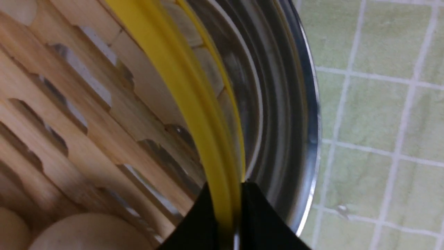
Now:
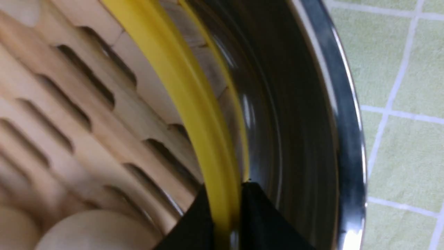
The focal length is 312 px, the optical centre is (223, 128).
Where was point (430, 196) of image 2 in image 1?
[387, 139]
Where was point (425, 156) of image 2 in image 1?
[380, 107]
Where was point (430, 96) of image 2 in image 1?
[380, 58]
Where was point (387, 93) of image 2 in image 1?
[347, 58]
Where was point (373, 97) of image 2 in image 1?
[337, 62]
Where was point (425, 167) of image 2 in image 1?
[381, 115]
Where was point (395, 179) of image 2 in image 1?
[359, 126]
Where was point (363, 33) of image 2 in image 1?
[326, 13]
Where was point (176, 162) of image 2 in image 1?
moved
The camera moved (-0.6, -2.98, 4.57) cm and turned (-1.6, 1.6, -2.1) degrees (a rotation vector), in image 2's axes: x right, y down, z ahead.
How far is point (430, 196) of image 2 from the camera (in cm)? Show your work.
In image 1: (387, 139)
Lens distortion: small
Without the rotation = (387, 139) rotated by (1.6, -1.6, 2.1) degrees = (376, 136)
Parallax in y = 136 − 196 = -60 px
Pixels from centre = 136 − 128 = 8 px
Depth = (focal length × move down − pixels from centre × move ahead) / parallax = (312 × (-2.98) − 8 × 4.57) / (-60) = (-929.76 − 36.56) / (-60) = -966.32 / (-60) = 16.1 cm
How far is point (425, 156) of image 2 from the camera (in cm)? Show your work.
In image 1: (380, 107)
Lens distortion: small
Without the rotation = (380, 107) rotated by (1.6, -1.6, 2.1) degrees = (370, 104)
Parallax in x = 370 − 425 = -55 px
Pixels from centre = 370 − 223 = 147 px
Depth = (focal length × move right − pixels from centre × move ahead) / parallax = (312 × (-0.6) − 147 × 4.57) / (-55) = (-187.2 − 671.79) / (-55) = -858.99 / (-55) = 15.6 cm
